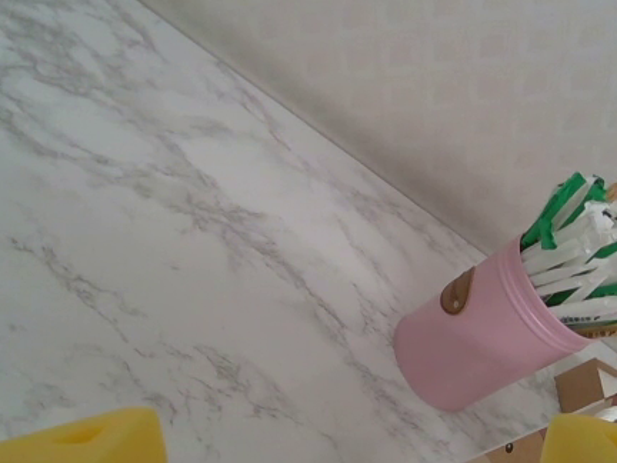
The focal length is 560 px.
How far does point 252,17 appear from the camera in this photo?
2.026 feet

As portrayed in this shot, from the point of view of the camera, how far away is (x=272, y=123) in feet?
2.022

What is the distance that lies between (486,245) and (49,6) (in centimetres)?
54.9

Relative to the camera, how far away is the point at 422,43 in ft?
1.925

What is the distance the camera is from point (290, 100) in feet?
2.155

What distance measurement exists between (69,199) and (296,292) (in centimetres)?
19.4

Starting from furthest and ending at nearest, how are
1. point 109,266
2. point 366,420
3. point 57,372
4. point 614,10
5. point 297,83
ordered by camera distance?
point 297,83 > point 614,10 > point 366,420 > point 109,266 > point 57,372

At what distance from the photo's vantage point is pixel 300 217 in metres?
0.552

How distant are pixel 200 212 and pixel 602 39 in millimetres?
420

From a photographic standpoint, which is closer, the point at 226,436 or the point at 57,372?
the point at 57,372

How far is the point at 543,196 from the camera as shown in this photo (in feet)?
2.196

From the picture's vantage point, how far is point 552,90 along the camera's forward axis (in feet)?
1.909

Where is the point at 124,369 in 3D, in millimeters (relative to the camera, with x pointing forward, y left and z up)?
(368, 120, -90)

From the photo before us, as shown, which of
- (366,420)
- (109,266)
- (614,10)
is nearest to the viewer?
(109,266)

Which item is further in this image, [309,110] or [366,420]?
[309,110]

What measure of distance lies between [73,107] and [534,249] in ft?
1.263

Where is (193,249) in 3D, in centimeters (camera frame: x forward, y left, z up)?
(45.6, 9.2, -1.5)

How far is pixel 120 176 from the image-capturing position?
1.505 feet

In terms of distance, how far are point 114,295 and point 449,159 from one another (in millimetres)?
429

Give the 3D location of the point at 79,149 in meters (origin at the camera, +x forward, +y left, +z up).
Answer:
(0.453, 0.179, 0.063)

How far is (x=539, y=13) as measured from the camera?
53.7cm

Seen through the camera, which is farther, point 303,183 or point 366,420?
point 303,183

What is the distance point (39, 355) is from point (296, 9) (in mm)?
426
